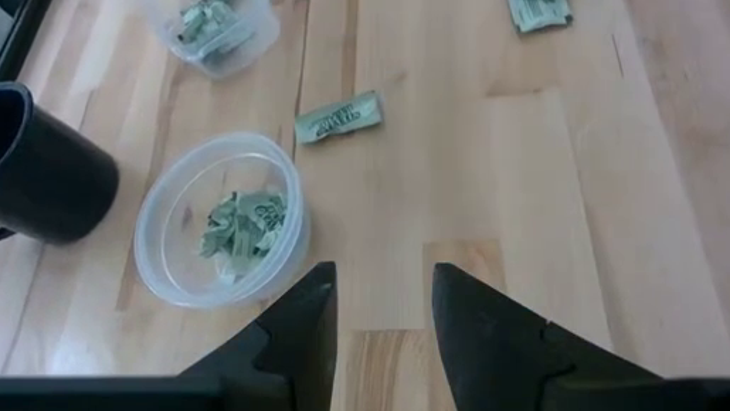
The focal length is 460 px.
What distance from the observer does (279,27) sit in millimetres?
383

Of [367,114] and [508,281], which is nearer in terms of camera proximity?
[508,281]

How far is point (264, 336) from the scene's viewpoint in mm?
69

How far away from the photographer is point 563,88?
27.9 centimetres

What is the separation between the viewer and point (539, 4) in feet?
1.002

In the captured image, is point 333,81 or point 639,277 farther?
point 333,81

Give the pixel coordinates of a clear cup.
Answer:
(224, 216)

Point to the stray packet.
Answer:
(339, 116)

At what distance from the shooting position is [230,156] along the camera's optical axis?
0.281 metres

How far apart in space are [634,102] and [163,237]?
284mm

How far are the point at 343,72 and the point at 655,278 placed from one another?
234mm

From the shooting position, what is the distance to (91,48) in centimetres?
46.4

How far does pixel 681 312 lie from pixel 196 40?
0.391m

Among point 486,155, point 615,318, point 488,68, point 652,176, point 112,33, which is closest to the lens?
point 615,318

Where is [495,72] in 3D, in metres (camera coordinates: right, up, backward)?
(0.083, 0.085, -0.297)

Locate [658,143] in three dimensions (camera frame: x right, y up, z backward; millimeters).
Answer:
(155, 33, -248)

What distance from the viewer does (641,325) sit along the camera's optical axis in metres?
0.216

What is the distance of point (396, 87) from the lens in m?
0.318
